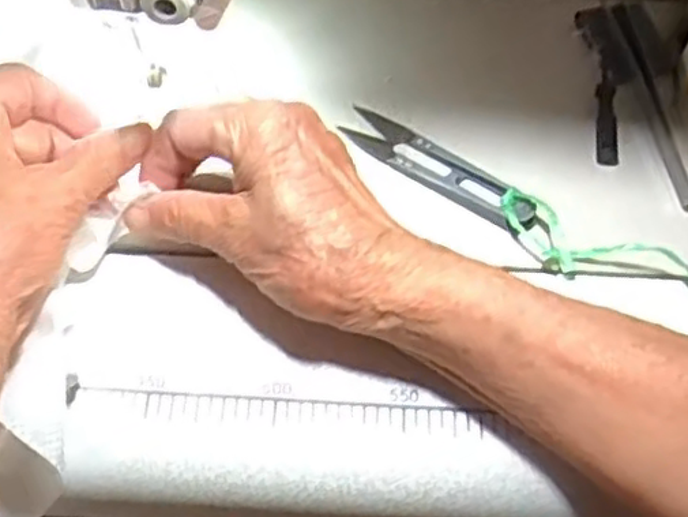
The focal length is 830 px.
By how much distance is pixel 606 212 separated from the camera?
0.376 m

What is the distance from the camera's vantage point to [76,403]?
31.6cm

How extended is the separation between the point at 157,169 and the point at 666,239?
0.726ft

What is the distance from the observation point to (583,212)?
0.375 meters

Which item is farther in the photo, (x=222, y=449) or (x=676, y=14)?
(x=676, y=14)

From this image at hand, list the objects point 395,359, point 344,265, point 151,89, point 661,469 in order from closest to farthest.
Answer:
point 661,469
point 344,265
point 395,359
point 151,89

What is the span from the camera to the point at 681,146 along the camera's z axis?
39.2 centimetres

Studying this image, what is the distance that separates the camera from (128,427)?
1.034ft

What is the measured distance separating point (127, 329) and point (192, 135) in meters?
0.083

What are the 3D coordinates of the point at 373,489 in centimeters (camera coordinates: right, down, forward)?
(1.1, 8.8, 31.5)

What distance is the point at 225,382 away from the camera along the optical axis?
0.328 meters

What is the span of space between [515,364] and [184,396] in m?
0.128

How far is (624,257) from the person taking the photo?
35.6 cm

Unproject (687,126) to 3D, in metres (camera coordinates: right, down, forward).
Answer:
(0.156, -0.060, 0.394)

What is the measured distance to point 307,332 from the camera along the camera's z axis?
34.1cm

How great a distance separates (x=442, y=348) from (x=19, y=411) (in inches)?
5.93

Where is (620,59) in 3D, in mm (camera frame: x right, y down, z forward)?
(133, -95, 418)

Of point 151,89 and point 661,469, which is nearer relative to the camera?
point 661,469

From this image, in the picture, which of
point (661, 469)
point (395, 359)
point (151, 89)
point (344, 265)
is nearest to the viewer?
point (661, 469)

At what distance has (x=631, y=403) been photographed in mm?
278

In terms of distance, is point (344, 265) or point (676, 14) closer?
point (344, 265)

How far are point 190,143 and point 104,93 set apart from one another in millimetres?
93
